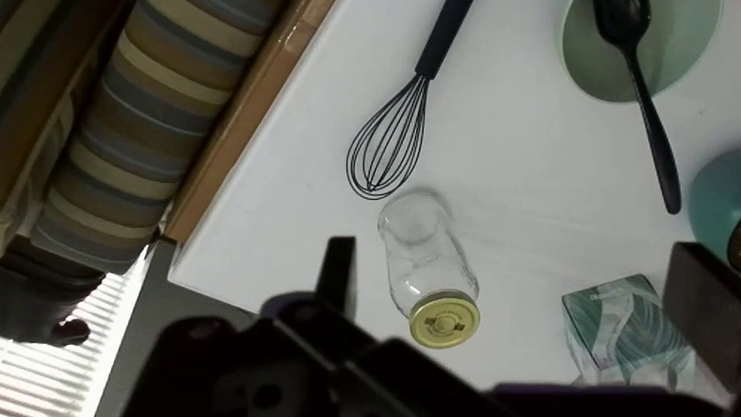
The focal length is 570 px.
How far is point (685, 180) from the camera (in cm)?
71.9
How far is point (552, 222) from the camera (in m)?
0.72
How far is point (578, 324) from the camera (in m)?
0.75
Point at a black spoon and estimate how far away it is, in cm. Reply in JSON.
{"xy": [623, 13], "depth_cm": 53.5}
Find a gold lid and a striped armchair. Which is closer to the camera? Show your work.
Gold lid: at (446, 311), depth ≈ 52.2 cm
Striped armchair: at (95, 13), depth ≈ 64.4 cm
Compare the depths: 52.2 < 64.4
Answer: gold lid
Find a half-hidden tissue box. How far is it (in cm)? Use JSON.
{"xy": [630, 349], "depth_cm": 70.8}
